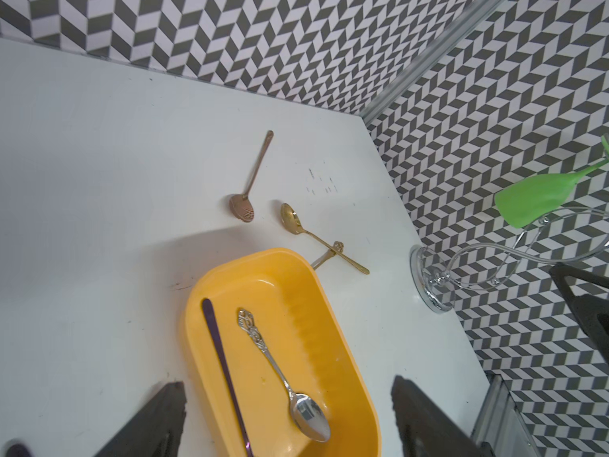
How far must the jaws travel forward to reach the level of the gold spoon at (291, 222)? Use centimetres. roughly 33.2cm
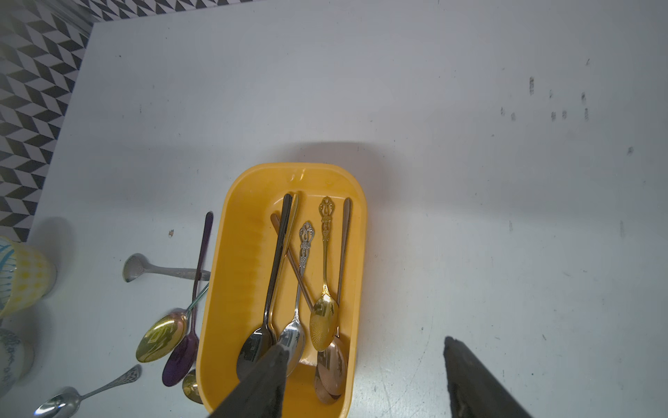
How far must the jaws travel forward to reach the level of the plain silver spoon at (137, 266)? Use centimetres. roughly 21.7cm
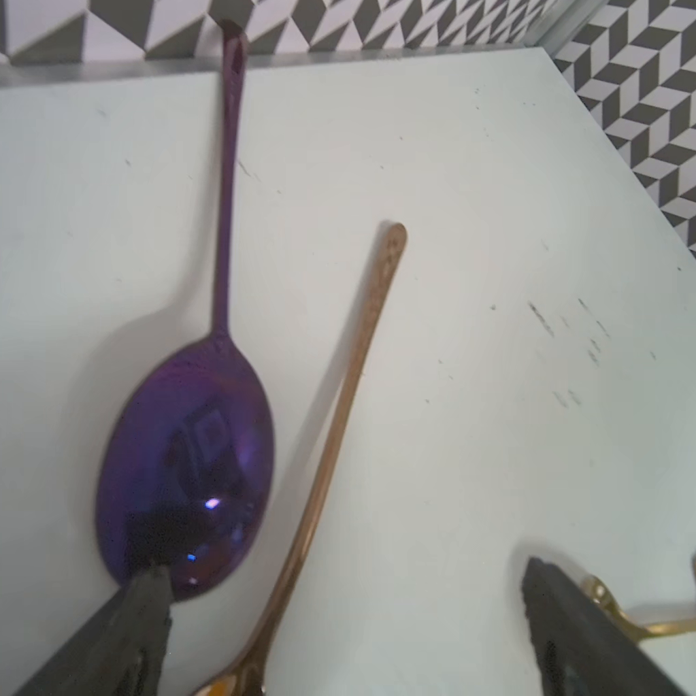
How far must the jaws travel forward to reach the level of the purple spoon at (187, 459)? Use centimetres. roughly 2.3cm
